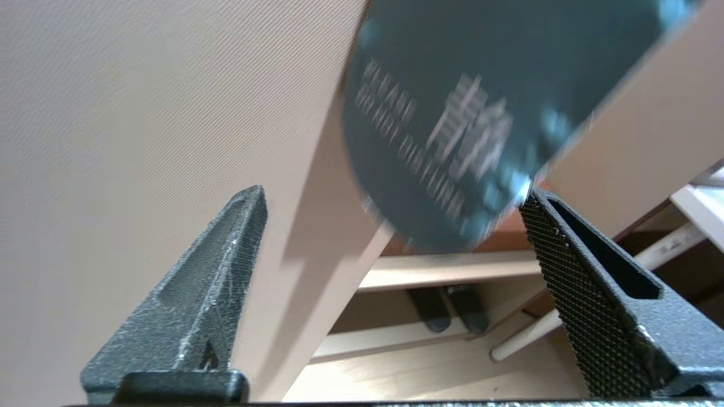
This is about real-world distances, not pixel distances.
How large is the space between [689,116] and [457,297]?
2.285ft

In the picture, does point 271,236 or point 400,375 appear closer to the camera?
point 271,236

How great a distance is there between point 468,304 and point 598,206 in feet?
1.532

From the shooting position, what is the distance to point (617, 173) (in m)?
0.778

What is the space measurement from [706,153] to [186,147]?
32.77 inches

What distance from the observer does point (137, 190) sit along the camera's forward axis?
0.221 m

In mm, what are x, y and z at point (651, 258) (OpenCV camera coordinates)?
(593, 106, 745)

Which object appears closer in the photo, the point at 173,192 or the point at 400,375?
the point at 173,192

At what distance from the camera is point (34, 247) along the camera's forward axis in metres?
0.230

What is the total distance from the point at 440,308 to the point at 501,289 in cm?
18.4

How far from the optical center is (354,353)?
37.13 inches

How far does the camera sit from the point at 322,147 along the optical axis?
0.239 meters

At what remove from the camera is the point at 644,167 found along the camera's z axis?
2.391ft

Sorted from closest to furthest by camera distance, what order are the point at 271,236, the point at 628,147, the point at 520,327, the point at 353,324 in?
the point at 271,236 → the point at 628,147 → the point at 353,324 → the point at 520,327

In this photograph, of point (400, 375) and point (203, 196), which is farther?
point (400, 375)

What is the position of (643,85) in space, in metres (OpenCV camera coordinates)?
(0.566, -0.244, 0.732)

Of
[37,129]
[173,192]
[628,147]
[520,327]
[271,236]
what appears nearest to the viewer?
[37,129]

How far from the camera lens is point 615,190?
30.69 inches

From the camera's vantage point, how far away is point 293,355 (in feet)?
1.731

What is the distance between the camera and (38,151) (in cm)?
18.4

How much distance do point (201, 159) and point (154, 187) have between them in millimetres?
36

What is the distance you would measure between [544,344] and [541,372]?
0.107 meters

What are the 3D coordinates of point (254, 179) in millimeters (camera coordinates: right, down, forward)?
(-71, -18, 243)
